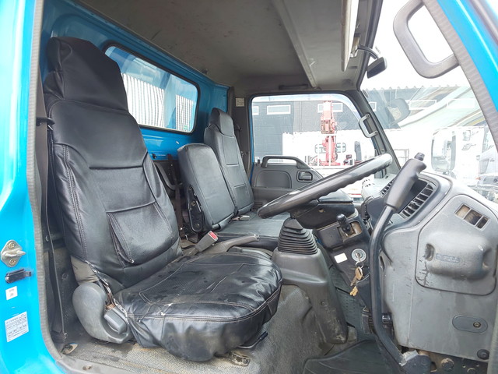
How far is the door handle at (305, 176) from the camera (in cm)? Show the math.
Opposite edges: (297, 176), (312, 176)
Real size ≈ 10.9 cm
Apparent size = 312 − 297 = 15 px
Focal length ≈ 290 px
Depth = focal length × real size / apparent size = 290 × 10.9 / 15 = 210.7 cm
